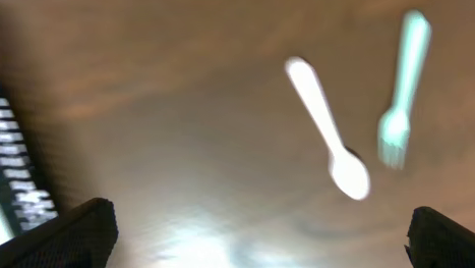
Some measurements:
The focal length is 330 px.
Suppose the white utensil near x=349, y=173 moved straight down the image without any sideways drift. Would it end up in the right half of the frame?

yes

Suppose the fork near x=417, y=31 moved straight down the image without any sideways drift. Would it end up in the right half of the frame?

yes

